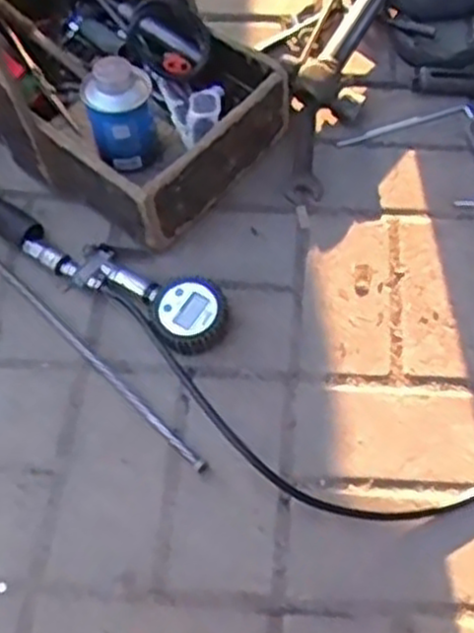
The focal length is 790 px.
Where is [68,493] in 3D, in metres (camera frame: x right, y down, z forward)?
(-0.144, 0.151, 0.710)

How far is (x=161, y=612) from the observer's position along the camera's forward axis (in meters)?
0.661

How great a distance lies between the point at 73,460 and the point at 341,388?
9.83 inches

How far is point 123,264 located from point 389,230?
0.911 feet

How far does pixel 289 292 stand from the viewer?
79.3 centimetres

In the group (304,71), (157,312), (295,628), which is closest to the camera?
(295,628)

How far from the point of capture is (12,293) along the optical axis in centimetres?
80.3

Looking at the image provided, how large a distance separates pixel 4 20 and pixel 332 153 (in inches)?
15.52

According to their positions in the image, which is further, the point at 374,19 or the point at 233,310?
the point at 374,19

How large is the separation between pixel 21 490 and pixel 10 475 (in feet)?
0.062

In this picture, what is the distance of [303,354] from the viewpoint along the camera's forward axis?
752 mm

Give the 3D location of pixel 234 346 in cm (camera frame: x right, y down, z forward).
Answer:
(-0.2, 2.8, 76.5)

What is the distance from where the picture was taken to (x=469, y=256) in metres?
0.795

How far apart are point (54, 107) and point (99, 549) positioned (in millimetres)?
444

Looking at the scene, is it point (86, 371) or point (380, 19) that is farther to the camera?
point (380, 19)

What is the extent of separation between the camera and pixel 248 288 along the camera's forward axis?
79.3 cm

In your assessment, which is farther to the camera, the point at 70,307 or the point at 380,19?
the point at 380,19

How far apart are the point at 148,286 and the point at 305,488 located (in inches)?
9.70

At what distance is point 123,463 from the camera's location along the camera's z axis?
72.1 centimetres

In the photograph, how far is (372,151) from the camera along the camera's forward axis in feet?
2.831

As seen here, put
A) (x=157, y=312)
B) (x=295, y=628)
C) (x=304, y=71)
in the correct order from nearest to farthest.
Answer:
(x=295, y=628) < (x=157, y=312) < (x=304, y=71)

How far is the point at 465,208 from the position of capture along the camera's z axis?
81.5 cm

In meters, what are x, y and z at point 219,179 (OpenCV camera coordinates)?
(-0.018, -0.142, 0.811)
